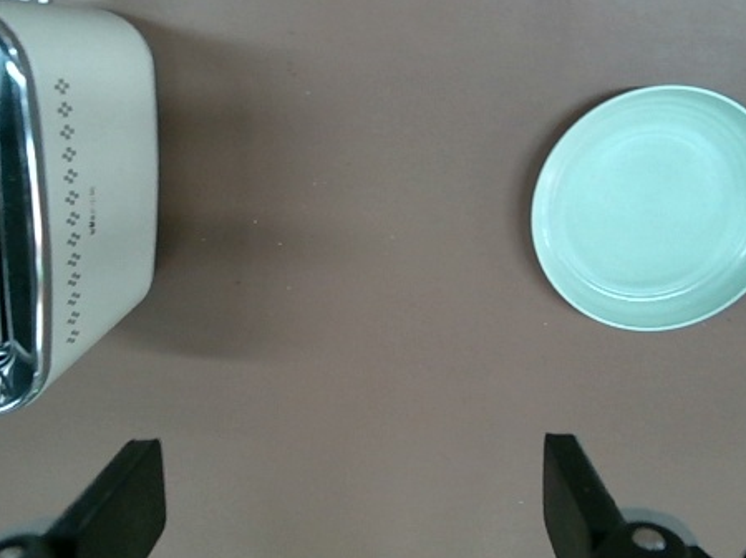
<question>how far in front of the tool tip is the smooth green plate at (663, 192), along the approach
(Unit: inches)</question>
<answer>14 in forward.</answer>
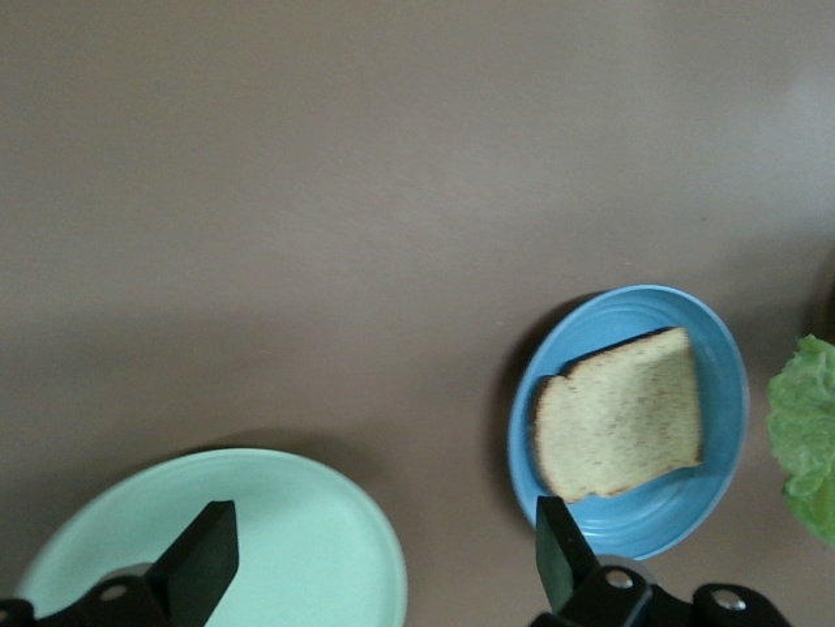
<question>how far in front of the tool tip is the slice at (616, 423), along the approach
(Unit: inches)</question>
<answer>7 in forward.</answer>
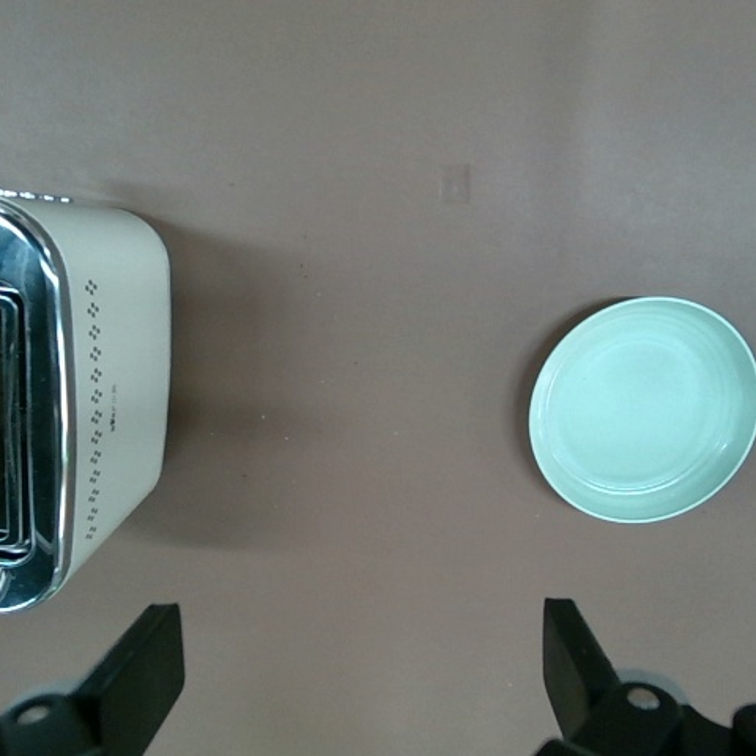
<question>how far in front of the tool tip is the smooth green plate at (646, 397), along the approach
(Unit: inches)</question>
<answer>14 in forward.</answer>
